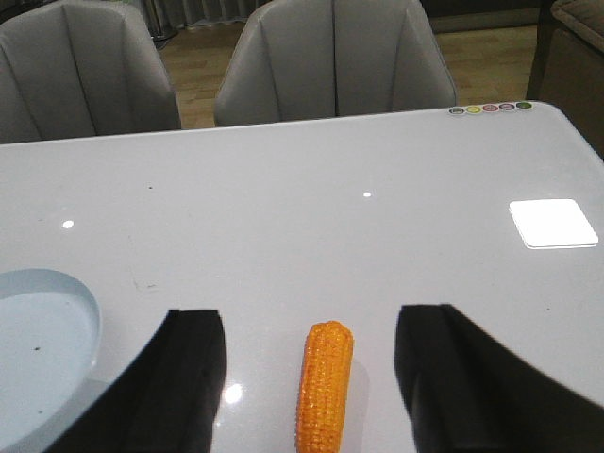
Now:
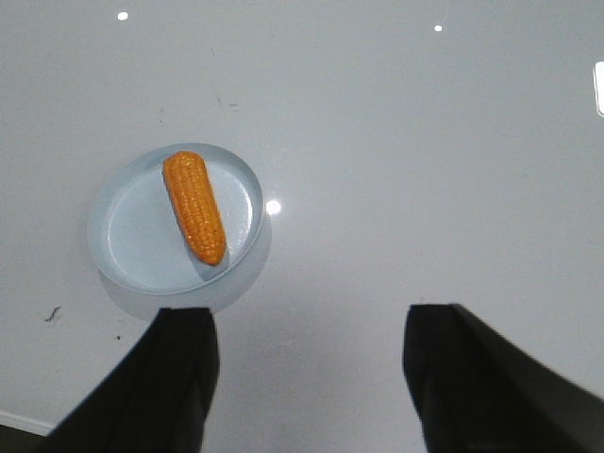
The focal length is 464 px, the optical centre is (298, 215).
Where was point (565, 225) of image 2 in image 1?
hidden
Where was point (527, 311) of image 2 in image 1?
out of view
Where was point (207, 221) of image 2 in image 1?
hidden
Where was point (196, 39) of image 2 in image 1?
[114, 231]
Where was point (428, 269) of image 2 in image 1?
[372, 432]
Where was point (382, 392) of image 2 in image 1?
out of view
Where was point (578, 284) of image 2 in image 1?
hidden
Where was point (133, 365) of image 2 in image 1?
on the gripper
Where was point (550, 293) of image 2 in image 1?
hidden
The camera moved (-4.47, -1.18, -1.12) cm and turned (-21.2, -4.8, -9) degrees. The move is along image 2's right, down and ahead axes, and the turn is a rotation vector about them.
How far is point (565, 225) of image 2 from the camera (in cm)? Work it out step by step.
Same point in image 1: hidden, so can't triangulate
Estimated depth ≈ 47.0 cm
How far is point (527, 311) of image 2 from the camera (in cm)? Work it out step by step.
Same point in image 1: out of view, so can't triangulate
Estimated depth ≈ 42.9 cm
